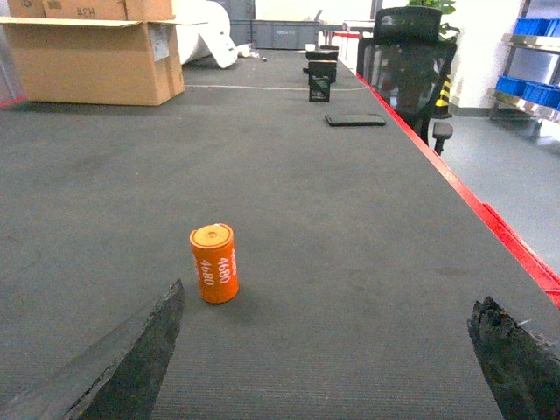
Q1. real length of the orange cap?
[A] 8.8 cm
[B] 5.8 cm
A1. [A] 8.8 cm

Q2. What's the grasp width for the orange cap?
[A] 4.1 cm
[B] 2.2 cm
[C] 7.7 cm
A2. [A] 4.1 cm

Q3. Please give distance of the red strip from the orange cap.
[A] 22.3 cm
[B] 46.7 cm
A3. [B] 46.7 cm

